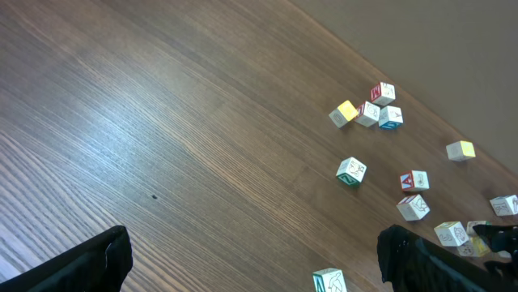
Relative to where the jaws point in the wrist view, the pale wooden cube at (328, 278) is 22.8 centimeters down.
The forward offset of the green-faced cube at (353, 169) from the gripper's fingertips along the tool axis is 27.8 centimeters.
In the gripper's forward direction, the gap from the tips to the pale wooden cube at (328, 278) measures 15.7 centimeters.
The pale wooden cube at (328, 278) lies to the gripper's right.
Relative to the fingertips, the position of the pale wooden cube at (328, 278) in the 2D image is lower.
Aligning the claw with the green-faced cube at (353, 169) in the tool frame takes 14.5 centimeters right and 13.7 centimeters down.
